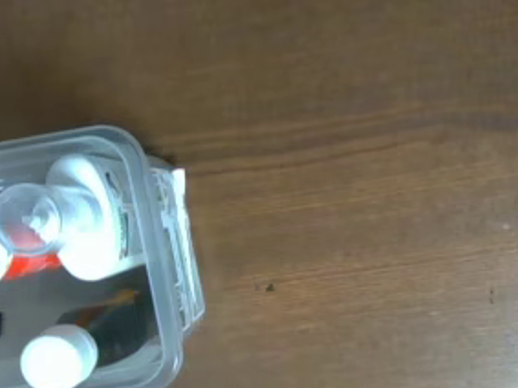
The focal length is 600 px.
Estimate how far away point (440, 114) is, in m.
0.37
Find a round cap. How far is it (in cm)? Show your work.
Location: (59, 355)
Edge pixels: (41, 335), (77, 384)
Apparent size = √((77 - 41)² + (384 - 335)²) = 61 px
True size ≈ 2.8 cm
Distance = focal length × true size / apparent size = 600 × 2.8 / 61 = 27.5 cm
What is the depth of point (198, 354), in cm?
39.4
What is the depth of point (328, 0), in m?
0.37
